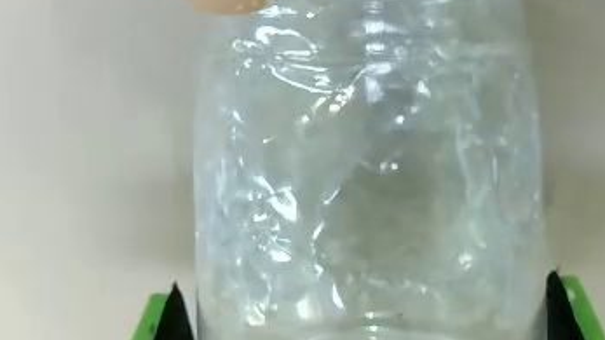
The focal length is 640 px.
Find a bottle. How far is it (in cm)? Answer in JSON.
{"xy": [368, 206], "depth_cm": 14.7}
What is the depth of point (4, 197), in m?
0.180
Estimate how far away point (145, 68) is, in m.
0.159
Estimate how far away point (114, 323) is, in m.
0.192
